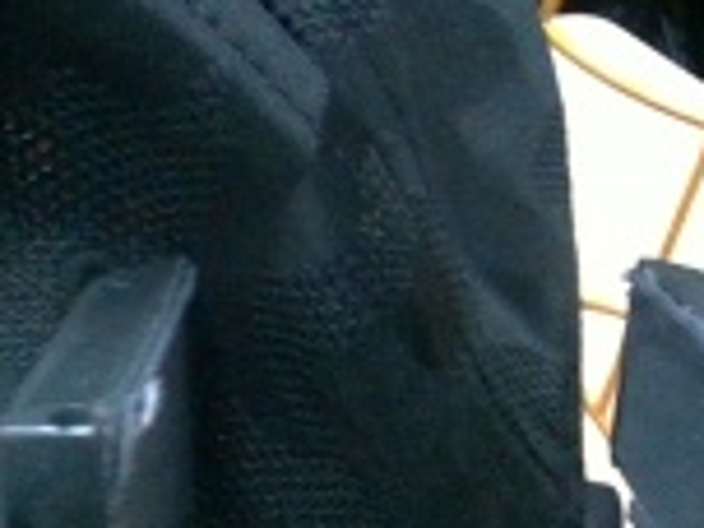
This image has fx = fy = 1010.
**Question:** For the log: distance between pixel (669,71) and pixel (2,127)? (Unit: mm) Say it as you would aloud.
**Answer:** Seven hundred three millimetres.

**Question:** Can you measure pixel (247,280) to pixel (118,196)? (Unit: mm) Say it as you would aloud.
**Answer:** Fifteen millimetres.

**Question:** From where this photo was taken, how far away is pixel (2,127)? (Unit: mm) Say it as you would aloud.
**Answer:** Ninety-four millimetres.

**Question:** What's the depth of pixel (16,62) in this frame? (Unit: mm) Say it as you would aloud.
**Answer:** Ninety millimetres.

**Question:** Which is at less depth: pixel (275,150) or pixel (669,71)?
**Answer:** Pixel (275,150).

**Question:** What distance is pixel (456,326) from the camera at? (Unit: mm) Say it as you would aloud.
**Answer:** One hundred eight millimetres.

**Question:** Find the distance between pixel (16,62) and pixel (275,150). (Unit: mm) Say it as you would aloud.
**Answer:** Twenty-nine millimetres.

